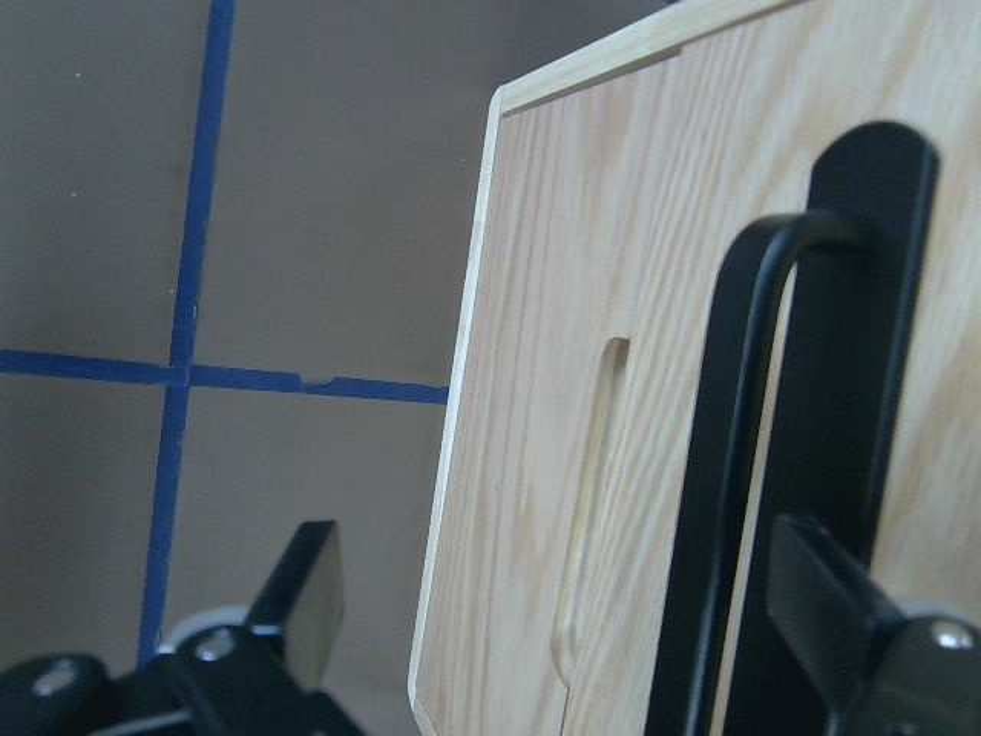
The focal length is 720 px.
Input: How far are the tips of the gripper jaws from the oval notch near x=590, y=506?
Output: approx. 93 millimeters
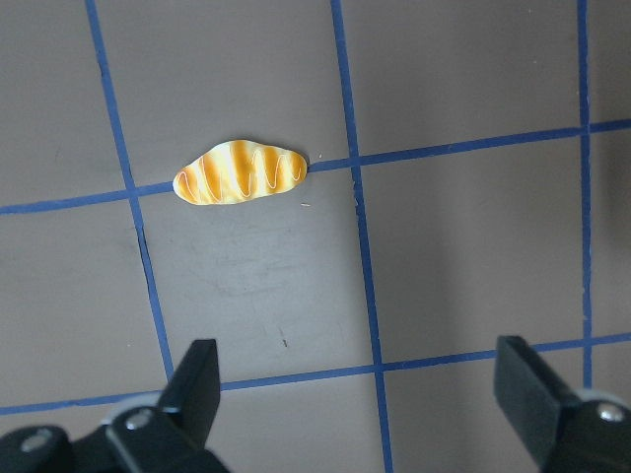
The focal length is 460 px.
Input: How far are the tips of the gripper jaws from the toy bread roll near x=239, y=171?
Output: approx. 325 millimeters
